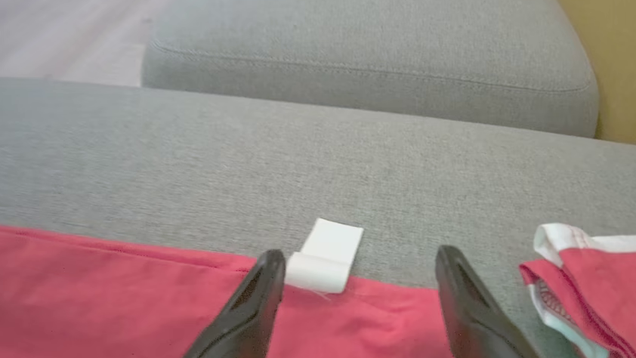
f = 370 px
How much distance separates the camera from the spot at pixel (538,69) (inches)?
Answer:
16.0 inches.
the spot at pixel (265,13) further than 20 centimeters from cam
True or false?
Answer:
True.
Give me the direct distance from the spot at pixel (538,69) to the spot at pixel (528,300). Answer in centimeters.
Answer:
33.3 centimeters.
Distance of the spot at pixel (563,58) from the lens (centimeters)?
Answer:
42.1 centimeters.
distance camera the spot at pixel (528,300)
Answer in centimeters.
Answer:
16.3 centimeters.
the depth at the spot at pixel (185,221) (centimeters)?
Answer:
20.2 centimeters.
